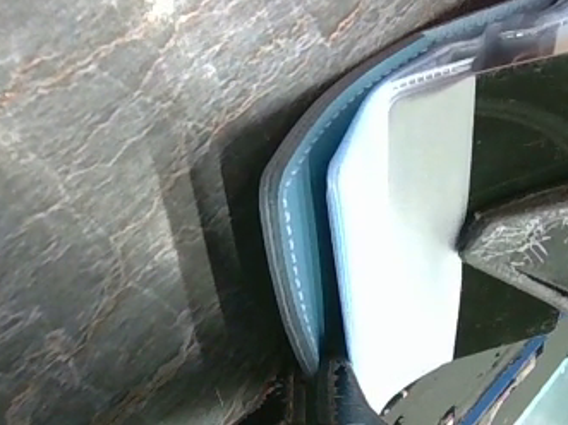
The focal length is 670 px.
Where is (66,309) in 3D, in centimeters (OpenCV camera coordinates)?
(-3.1, 1.4, 9.7)

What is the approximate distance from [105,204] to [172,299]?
0.078 feet

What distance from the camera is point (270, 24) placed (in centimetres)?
10.7

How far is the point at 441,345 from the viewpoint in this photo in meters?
0.180

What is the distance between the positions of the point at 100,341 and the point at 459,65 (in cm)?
8.8

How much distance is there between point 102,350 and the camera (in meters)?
0.106

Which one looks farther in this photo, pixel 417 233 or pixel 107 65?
pixel 417 233

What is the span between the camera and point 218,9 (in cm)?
9.9

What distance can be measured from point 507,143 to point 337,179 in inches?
2.39

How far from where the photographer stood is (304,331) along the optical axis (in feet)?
0.401

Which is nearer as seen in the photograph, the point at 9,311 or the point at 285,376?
the point at 9,311

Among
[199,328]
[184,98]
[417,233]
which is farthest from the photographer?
[417,233]

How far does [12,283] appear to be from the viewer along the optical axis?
0.089 m

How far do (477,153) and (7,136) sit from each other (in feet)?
0.334

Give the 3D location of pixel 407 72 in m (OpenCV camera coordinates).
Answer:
(0.024, -0.026, 0.129)

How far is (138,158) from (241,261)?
3.3cm

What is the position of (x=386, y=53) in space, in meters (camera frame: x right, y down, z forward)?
(0.020, -0.030, 0.131)

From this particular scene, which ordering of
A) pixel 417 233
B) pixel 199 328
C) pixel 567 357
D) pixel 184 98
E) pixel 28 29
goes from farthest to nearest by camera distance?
pixel 567 357 > pixel 417 233 > pixel 199 328 > pixel 184 98 > pixel 28 29

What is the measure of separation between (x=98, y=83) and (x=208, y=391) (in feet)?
0.220

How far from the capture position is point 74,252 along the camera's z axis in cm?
9.5

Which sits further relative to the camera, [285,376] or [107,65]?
[285,376]

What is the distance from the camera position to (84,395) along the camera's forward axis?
4.18 inches

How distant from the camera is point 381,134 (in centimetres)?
12.8
